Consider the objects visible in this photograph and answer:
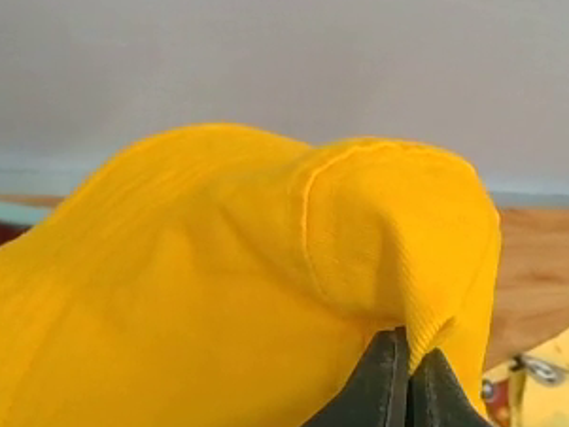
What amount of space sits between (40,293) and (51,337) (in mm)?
13

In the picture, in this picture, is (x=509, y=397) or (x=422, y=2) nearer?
(x=422, y=2)

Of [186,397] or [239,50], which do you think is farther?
[239,50]

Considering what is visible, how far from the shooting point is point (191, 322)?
18.0 cm

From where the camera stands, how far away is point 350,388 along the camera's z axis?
11.1 centimetres

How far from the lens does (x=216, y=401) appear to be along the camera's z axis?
169mm

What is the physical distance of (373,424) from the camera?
0.311 feet

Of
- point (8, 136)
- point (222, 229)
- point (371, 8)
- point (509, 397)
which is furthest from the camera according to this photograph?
point (509, 397)

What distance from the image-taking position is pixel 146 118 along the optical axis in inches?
23.70

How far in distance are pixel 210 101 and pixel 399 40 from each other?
154mm

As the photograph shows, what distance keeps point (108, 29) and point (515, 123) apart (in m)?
0.41

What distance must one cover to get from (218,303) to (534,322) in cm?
63.4

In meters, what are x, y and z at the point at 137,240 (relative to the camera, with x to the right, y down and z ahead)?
(-0.037, 0.007, 0.196)

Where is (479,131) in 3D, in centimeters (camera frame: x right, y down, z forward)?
(19.4, -8.3, 72.5)

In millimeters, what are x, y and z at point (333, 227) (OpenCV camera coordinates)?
(11, 3, 156)

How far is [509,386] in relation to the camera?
0.68 m

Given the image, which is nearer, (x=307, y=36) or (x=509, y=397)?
(x=307, y=36)

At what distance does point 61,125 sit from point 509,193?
0.50 meters

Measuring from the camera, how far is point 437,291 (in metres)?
0.14

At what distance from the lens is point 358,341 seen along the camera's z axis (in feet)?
0.50

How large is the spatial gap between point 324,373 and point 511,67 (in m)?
0.54

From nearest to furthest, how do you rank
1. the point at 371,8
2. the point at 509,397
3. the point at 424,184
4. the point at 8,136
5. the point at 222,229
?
1. the point at 424,184
2. the point at 222,229
3. the point at 371,8
4. the point at 8,136
5. the point at 509,397

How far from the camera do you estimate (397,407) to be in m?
0.10
